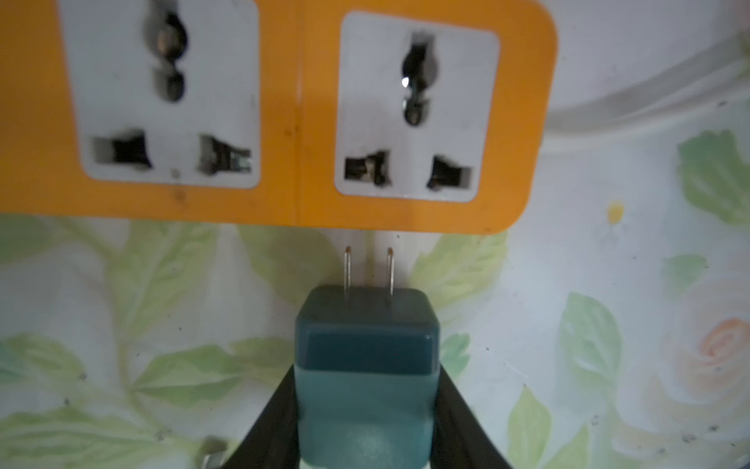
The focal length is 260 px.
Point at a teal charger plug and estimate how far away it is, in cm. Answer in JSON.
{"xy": [368, 331], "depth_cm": 7.3}
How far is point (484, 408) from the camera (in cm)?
11.7
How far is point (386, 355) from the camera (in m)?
0.073
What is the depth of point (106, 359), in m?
0.092
